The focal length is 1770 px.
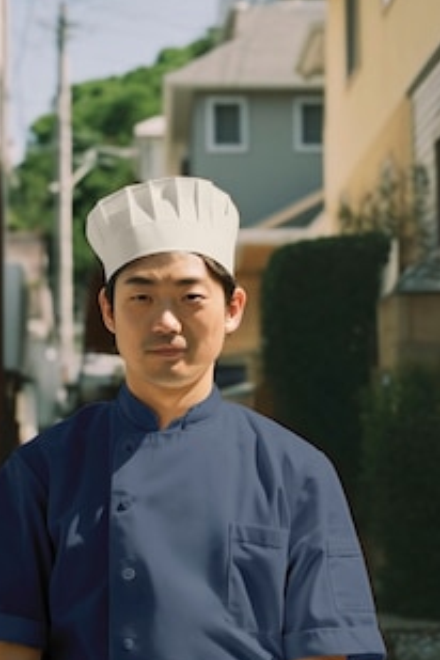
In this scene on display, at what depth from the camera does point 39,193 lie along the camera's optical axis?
2792 inches

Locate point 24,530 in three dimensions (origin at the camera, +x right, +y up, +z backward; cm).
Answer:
(-30, -31, -271)

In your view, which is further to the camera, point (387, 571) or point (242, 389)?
point (242, 389)

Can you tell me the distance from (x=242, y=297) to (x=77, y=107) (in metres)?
74.1

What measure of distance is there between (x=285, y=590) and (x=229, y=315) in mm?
473

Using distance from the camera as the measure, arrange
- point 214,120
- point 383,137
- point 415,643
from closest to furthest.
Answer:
point 415,643 → point 383,137 → point 214,120

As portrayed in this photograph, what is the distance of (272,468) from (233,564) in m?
0.17

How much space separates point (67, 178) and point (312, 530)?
3570 centimetres

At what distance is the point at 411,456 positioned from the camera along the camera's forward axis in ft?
35.8

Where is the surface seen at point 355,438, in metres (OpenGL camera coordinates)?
(1.12, -0.90, -14.57)

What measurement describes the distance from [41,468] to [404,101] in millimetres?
14155

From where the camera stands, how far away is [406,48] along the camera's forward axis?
1637cm

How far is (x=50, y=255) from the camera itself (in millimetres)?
65394

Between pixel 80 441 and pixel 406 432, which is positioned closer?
pixel 80 441

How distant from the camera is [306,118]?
34.1 meters

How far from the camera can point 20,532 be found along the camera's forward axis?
2713 mm

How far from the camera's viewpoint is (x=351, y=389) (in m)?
14.5

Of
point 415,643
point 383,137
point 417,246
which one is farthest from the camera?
point 383,137

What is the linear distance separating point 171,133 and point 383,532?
2793cm

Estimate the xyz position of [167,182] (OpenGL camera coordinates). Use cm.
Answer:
(-8, 23, -278)

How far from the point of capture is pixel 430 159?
15.2 meters

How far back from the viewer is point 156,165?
172 ft

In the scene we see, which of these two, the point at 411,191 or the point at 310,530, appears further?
the point at 411,191
